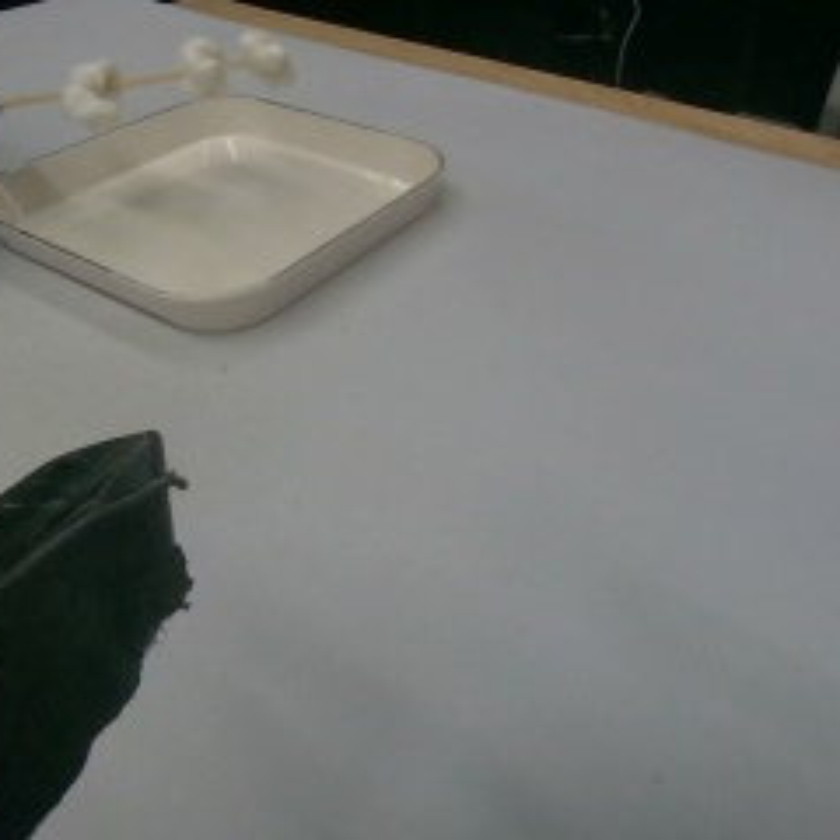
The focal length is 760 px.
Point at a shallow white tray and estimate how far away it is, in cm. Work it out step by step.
Pixel: (201, 211)
Edge pixels: (63, 272), (410, 140)
Apparent size = √((410 − 63)² + (272 − 140)²) = 371 px
Real size ≈ 15.7 cm
Distance from the camera = focal length × real size / apparent size = 760 × 15.7 / 371 = 32.2 cm
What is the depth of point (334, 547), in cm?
19.3
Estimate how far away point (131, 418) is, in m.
0.228
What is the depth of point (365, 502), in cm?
20.5
